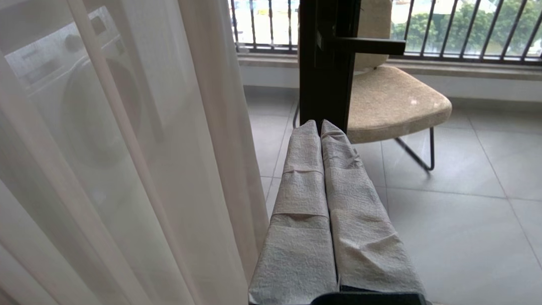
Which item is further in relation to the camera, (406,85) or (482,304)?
(406,85)

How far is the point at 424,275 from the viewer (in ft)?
4.013

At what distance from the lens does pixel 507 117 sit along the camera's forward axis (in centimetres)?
184.8

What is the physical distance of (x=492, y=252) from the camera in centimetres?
126.5

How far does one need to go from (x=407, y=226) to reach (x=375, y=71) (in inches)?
31.47

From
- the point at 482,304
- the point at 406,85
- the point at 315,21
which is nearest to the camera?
the point at 315,21

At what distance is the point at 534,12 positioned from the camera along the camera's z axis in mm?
1661

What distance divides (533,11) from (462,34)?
1.125 feet

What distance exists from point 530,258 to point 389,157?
72.8 cm

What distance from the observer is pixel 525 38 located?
1.750 meters

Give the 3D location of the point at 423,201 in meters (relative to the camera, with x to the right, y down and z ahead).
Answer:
(0.710, 0.231, 1.477)

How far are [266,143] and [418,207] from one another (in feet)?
2.753

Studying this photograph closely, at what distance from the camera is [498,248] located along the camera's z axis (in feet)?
4.177

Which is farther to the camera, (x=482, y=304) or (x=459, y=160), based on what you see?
(x=459, y=160)

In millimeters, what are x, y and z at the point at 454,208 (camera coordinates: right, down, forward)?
(837, 257, 1433)

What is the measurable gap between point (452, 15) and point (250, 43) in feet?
3.892

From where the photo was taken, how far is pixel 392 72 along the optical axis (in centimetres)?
165.2

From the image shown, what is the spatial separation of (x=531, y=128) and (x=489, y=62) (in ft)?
1.456

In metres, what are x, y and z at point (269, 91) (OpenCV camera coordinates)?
(0.002, -0.398, 2.184)

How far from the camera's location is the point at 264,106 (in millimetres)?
2082

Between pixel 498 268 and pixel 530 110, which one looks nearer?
pixel 498 268

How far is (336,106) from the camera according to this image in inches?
22.13

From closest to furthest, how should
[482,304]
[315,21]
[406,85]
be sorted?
[315,21] < [482,304] < [406,85]
